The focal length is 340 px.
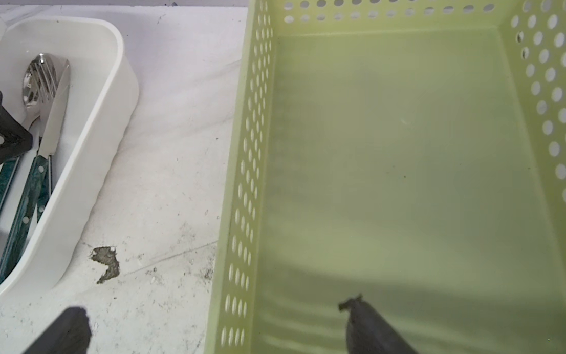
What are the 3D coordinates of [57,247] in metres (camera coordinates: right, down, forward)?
(-0.176, 0.052, 0.250)

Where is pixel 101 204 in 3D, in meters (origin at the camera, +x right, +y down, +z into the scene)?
(-0.165, 0.024, 0.293)

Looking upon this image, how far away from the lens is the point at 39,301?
268mm

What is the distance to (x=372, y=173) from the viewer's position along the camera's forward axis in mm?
287

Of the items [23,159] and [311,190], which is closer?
[311,190]

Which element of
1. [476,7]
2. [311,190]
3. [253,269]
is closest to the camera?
[253,269]

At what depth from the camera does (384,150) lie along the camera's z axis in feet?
0.96

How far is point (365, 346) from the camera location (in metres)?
0.09

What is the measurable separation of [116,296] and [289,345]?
13.4 centimetres

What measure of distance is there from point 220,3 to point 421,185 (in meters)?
0.27

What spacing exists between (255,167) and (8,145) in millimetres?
239

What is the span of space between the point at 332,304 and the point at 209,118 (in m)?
0.17

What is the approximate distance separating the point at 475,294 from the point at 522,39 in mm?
183

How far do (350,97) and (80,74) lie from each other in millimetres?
281

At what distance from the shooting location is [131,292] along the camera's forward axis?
0.27 metres

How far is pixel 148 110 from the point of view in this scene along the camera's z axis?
12.73 inches

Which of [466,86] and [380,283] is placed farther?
[466,86]

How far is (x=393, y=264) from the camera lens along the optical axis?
0.27 metres

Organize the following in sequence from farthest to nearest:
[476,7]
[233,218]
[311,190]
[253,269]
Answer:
[476,7] → [311,190] → [253,269] → [233,218]

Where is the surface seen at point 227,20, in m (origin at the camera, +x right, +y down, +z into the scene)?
(-0.060, -0.160, 0.356)

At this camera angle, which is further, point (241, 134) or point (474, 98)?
point (474, 98)

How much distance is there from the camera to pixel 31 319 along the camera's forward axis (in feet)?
0.86

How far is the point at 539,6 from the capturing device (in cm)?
27.5
